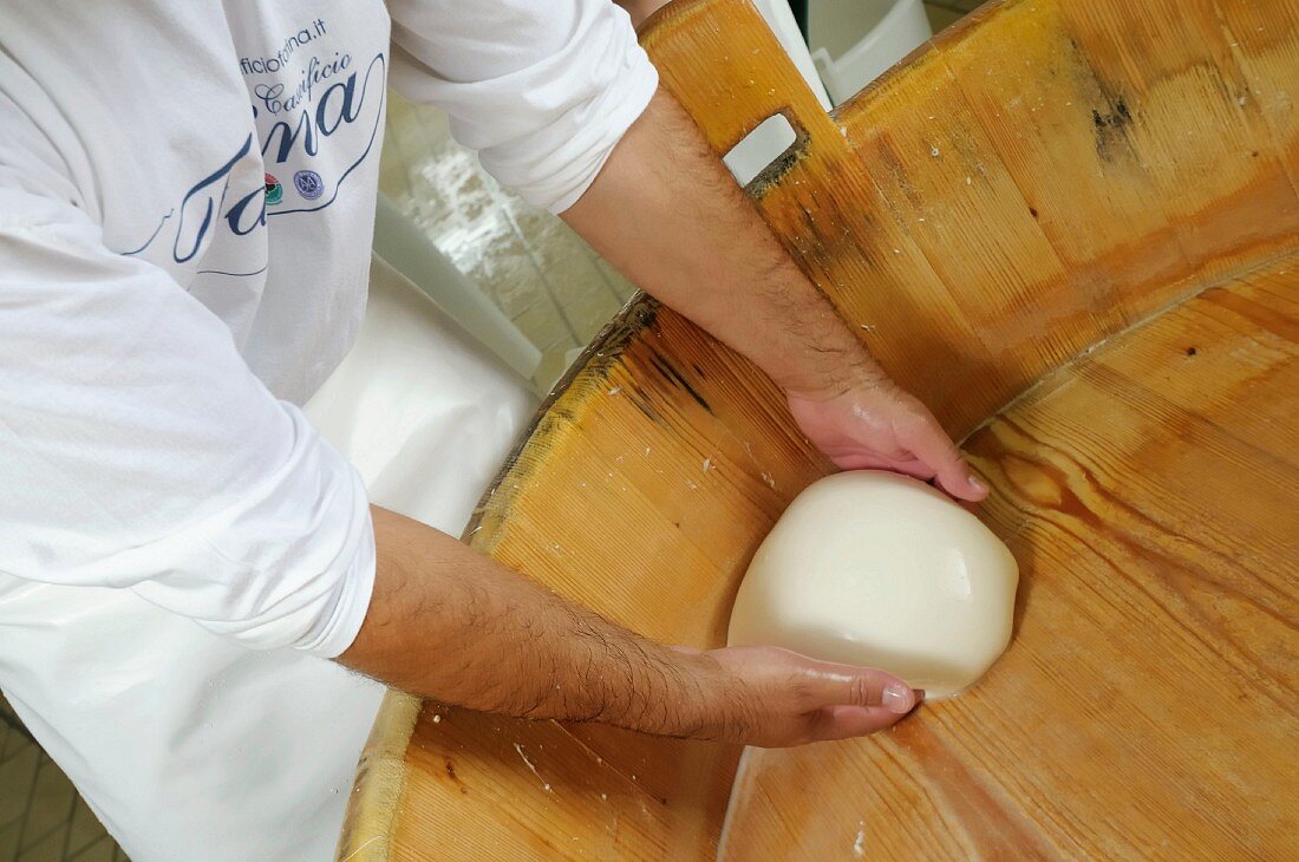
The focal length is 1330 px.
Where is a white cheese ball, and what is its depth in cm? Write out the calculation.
Pixel: (881, 582)
Opposite edges: (751, 563), (1013, 602)
Size in pixels = sqrt((1013 - 751)**2 + (602 - 563)**2) = 265 px
True size ~ 18.0 cm
Distance from the camera = focal length * true size / size in pixels = 1330 * 18.0 / 265 = 90.3 cm
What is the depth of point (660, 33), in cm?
92.4
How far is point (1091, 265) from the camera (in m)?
0.995
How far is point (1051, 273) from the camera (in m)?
0.990
